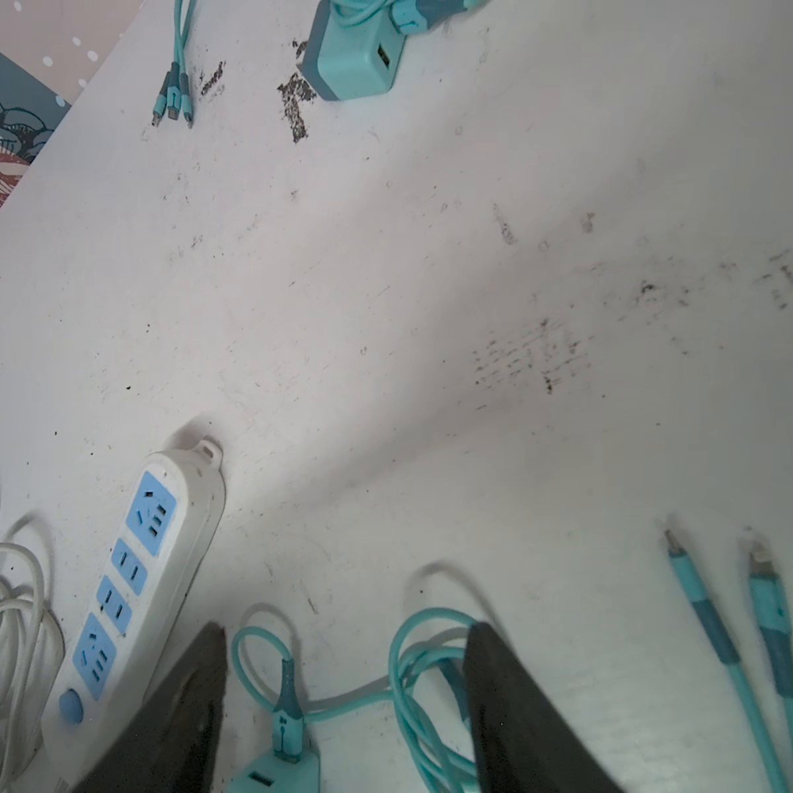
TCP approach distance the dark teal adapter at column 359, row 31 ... 0.210 meters
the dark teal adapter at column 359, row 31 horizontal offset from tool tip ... right by 0.009 meters
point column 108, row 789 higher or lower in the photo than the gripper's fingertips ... lower
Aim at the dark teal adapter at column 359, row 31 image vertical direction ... up
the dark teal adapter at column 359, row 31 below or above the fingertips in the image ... above
